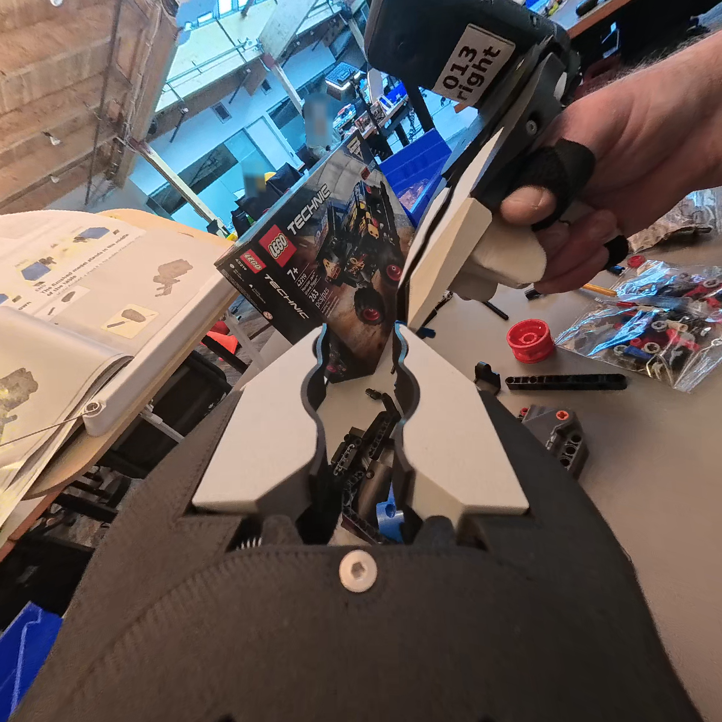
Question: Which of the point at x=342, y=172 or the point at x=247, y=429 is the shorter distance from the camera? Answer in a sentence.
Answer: Of the point at x=342, y=172 and the point at x=247, y=429, nearest the camera position is the point at x=247, y=429.

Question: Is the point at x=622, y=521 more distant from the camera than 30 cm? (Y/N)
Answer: N

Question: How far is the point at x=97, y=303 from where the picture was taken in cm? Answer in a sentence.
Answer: The picture puts the point at x=97, y=303 at a depth of 31.4 cm.

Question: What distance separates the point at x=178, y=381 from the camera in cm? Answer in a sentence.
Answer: The estimated depth of the point at x=178, y=381 from the camera is 127.4 cm.

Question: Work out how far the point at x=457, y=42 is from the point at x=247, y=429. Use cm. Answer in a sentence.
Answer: The estimated distance from the point at x=247, y=429 to the point at x=457, y=42 is 22.0 cm.

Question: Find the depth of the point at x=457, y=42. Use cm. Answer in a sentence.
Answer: The point at x=457, y=42 sits 16.1 cm from the camera.

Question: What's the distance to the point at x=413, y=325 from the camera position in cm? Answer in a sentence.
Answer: The point at x=413, y=325 appears at a camera distance of 15.1 cm.

